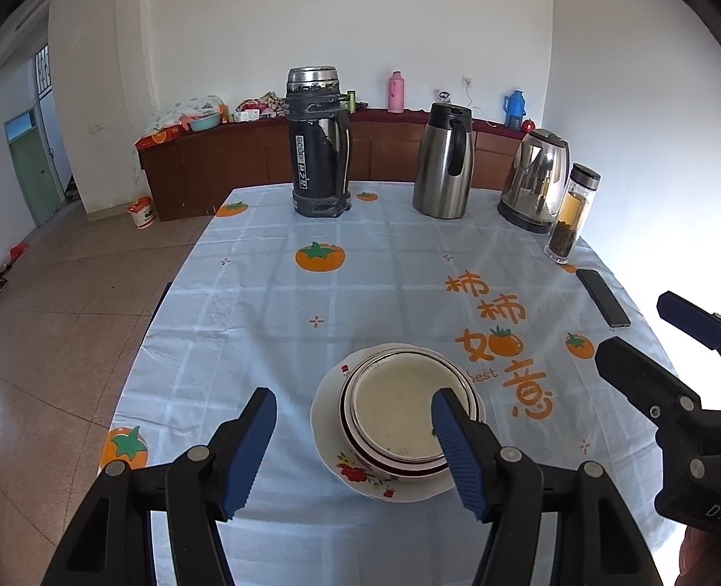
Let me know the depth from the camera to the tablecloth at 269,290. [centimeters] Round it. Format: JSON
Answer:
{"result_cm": 48}
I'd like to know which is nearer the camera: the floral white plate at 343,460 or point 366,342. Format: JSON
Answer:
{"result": "floral white plate at 343,460"}
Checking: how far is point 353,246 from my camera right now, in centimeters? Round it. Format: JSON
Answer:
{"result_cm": 57}
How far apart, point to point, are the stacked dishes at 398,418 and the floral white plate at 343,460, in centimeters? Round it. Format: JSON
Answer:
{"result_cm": 6}
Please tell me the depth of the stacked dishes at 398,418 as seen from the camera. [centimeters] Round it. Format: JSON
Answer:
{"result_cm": 27}
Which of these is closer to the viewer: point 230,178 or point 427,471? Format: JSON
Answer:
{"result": "point 427,471"}
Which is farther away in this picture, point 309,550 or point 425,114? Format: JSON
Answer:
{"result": "point 425,114"}
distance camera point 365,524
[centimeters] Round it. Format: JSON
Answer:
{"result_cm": 23}
